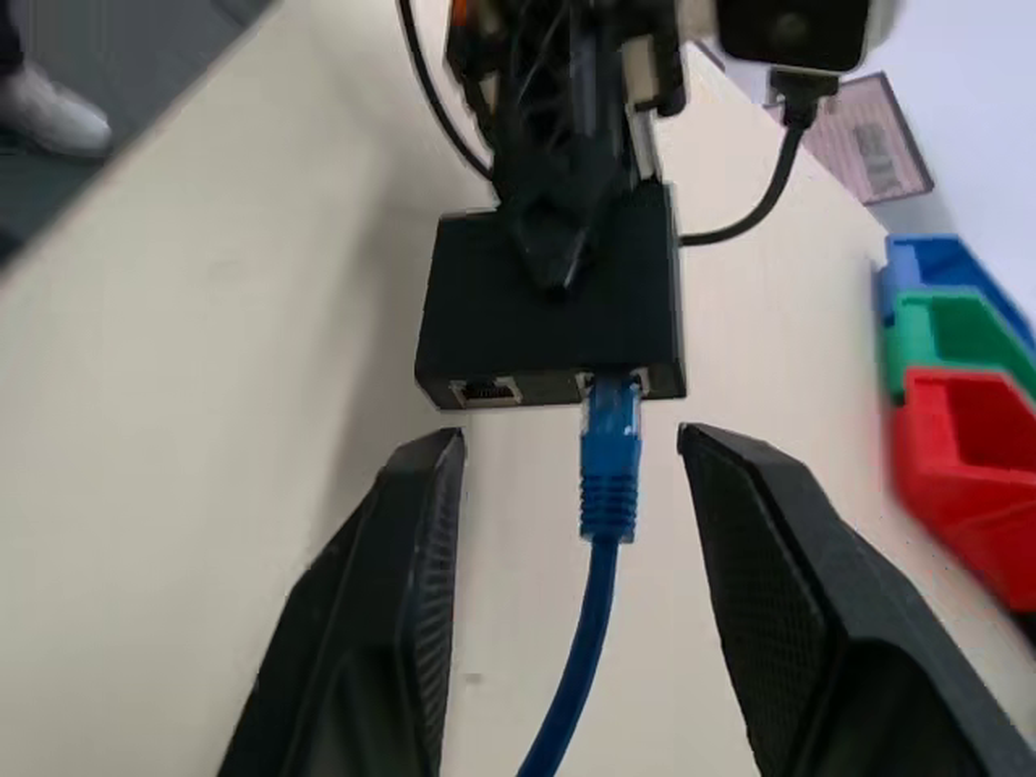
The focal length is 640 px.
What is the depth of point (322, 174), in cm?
25.5
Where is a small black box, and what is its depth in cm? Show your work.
Location: (502, 343)
Edge pixels: (427, 303), (681, 288)
Apparent span = sqrt((681 - 427)^2 + (303 - 288)^2) = 254 px
Actual span ≈ 5.3 cm
Depth = focal length * actual span / apparent span = 640 * 5.3 / 254 = 13.4 cm
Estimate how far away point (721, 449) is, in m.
0.09
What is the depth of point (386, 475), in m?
0.08
